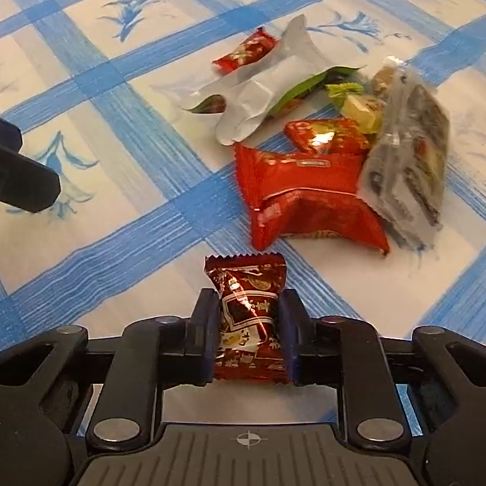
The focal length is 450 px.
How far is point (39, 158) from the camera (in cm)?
22.4
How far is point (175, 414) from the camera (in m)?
0.15
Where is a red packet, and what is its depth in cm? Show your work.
Pixel: (260, 41)
Edge pixels: (221, 71), (271, 34)
Apparent size = √((271 − 221)² + (71 − 34)²) = 62 px
Real size ≈ 3.7 cm
Depth = focal length × real size / apparent size = 450 × 3.7 / 62 = 26.9 cm
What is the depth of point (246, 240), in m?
0.20
